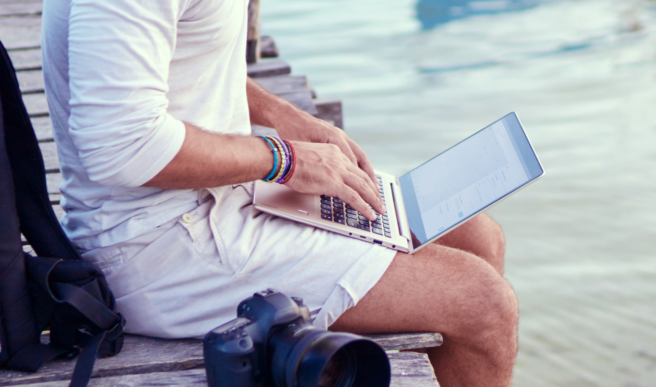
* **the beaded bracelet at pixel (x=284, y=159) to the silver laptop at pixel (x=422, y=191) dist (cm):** 28.1
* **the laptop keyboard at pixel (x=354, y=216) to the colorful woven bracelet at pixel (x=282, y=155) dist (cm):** 15.5
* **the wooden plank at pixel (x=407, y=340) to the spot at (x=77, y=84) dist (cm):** 53.7
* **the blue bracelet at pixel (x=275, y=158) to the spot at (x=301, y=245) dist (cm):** 12.2
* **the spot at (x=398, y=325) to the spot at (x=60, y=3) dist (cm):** 59.8
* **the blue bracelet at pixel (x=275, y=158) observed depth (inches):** 46.2
